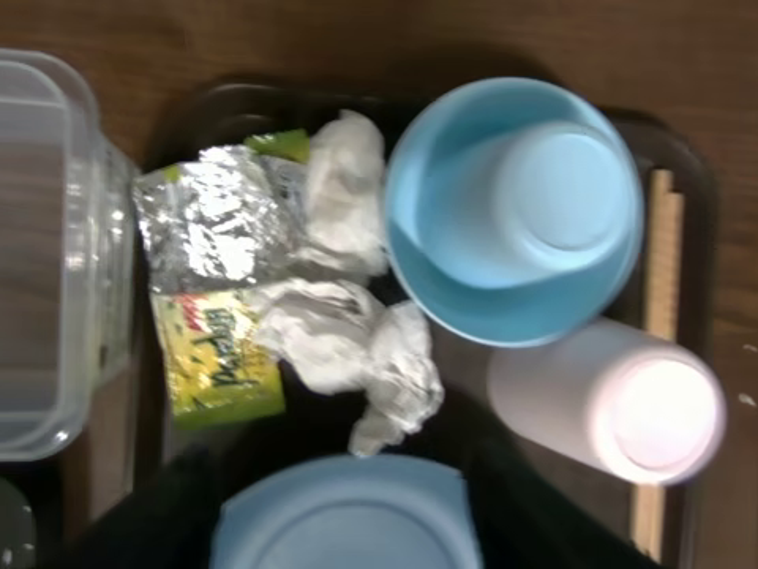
how far is the brown tray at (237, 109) off the gripper centerline, left or right (centimetres)? No need to be exact. Number only. Use signs: + is left.
5
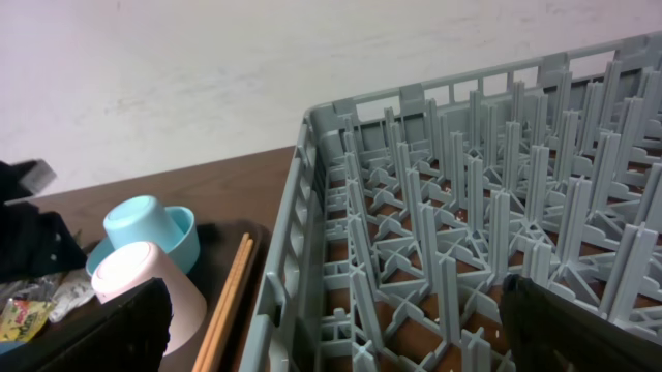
how far is the large grey plastic dishwasher rack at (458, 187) off the gripper centerline, left or right (centimetres)? No need to be exact. Number only. Use signs: + is left.
-14
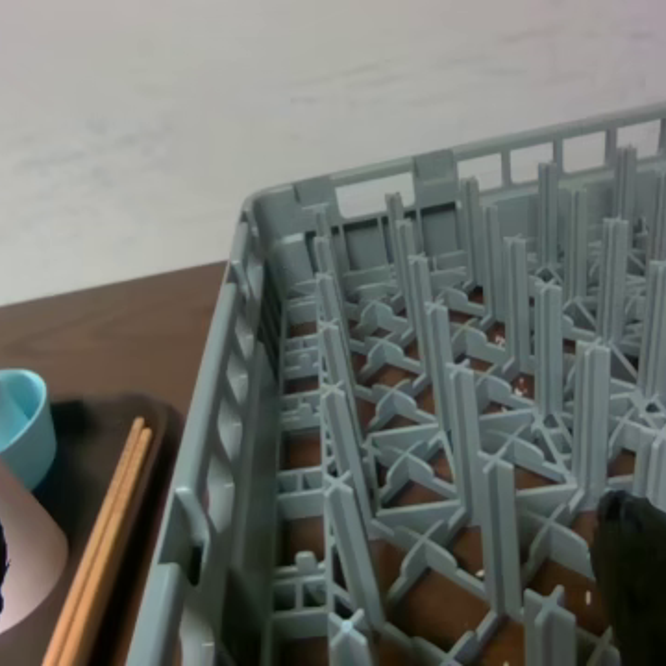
how far is the large grey plastic dishwasher rack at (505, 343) off the gripper centerline, left or right (centimetres)? No need to be exact. Number only. Use signs: + is left.
-14
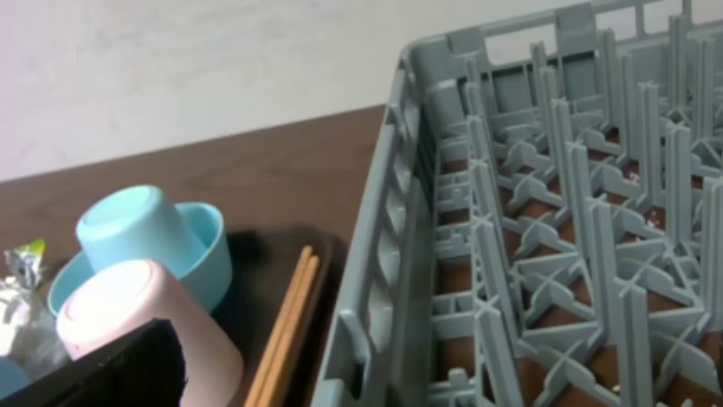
how far is the large grey plastic dishwasher rack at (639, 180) off the gripper centerline, left or right (centimetres)? No need to be exact. Number only. Use signs: + is left.
-14
